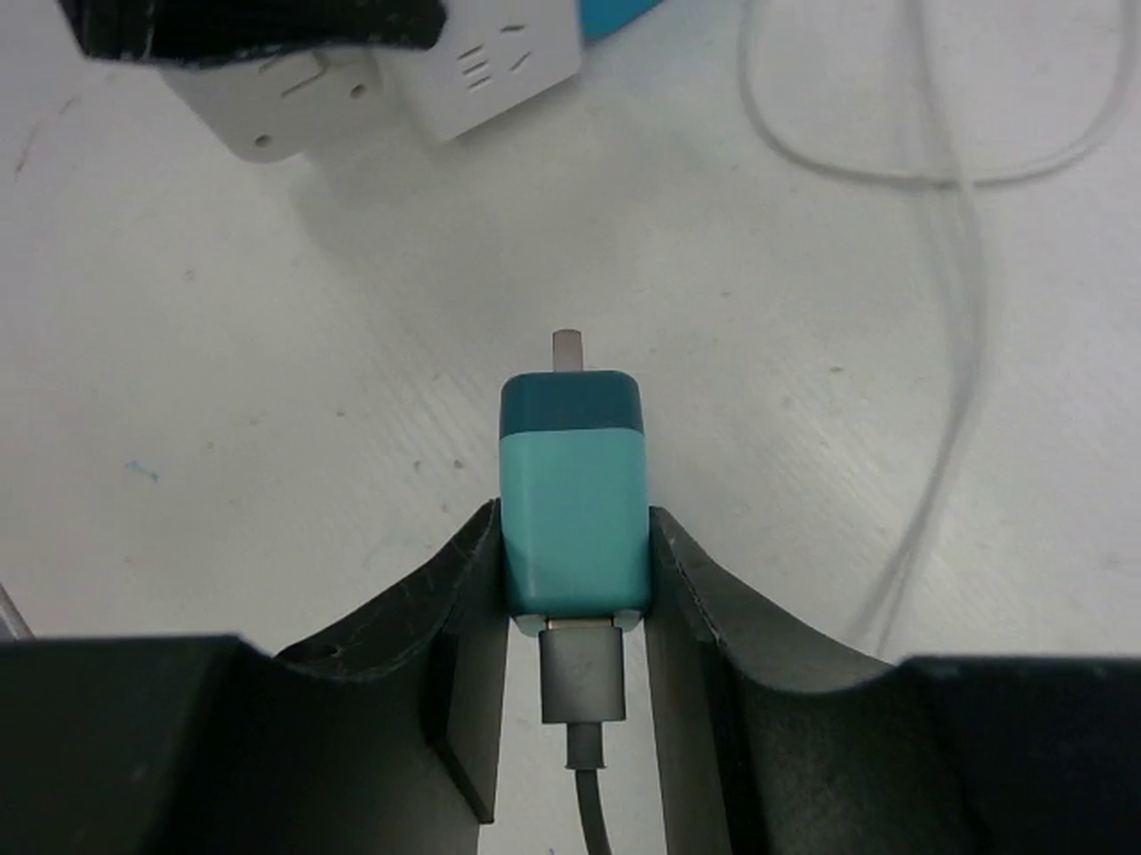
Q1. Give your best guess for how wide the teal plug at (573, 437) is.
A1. Around 0.025 m across.

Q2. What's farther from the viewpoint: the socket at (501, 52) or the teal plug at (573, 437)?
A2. The socket is farther.

